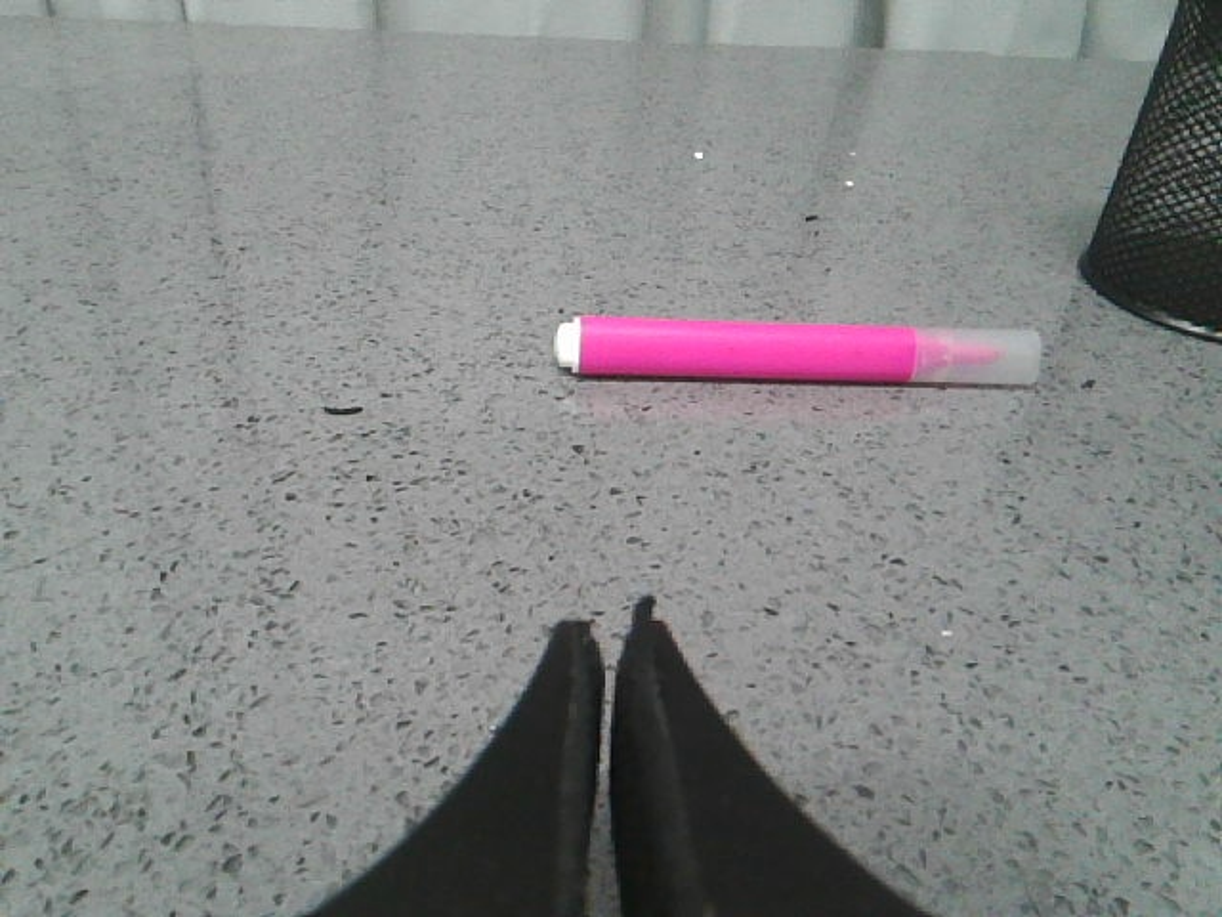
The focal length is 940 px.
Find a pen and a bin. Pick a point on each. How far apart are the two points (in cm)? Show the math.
Pen: pixel (800, 352), depth ≈ 25.3 cm
Bin: pixel (1165, 172), depth ≈ 30.0 cm
Gap in the image plane ≈ 13.7 cm
Depth gap = 30.0 − 25.3 = 4.7 cm
Straight-line distance = √(gap in the image plane² + depth gap²) = √(13.7² + 4.7²) = 14.5 cm
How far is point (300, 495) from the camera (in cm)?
21.0
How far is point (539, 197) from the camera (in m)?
0.362
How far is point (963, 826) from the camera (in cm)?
15.3
